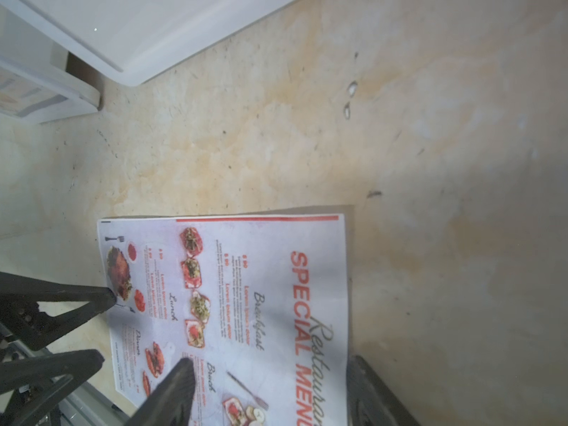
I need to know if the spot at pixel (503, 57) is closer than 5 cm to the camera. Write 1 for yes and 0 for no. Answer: 0
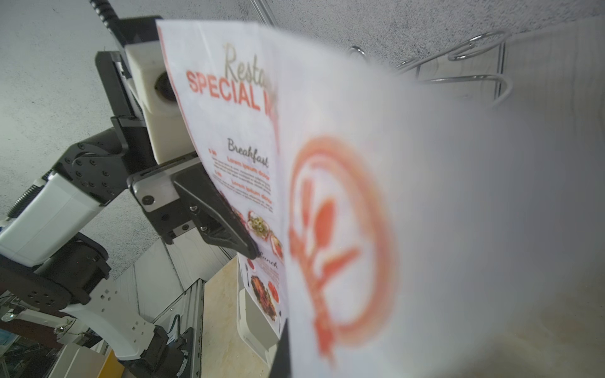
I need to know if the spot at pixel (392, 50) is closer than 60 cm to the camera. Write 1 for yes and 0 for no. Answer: 1
